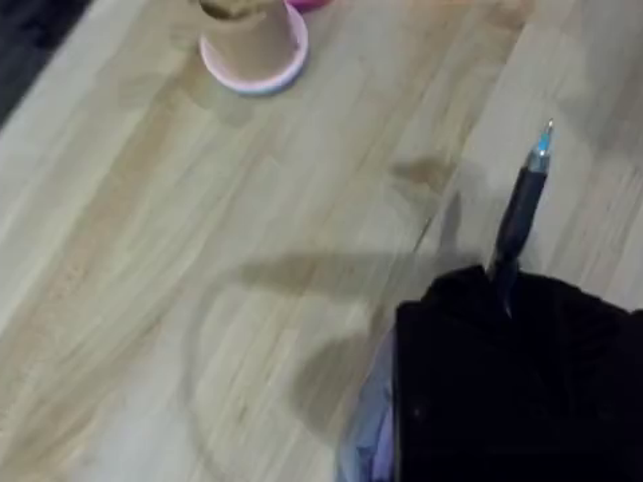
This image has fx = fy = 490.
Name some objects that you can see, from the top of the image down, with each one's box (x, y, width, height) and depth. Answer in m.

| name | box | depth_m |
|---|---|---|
| brown cardboard tube | [197, 0, 99, 82] | 0.321 |
| pink object | [200, 4, 108, 91] | 0.368 |

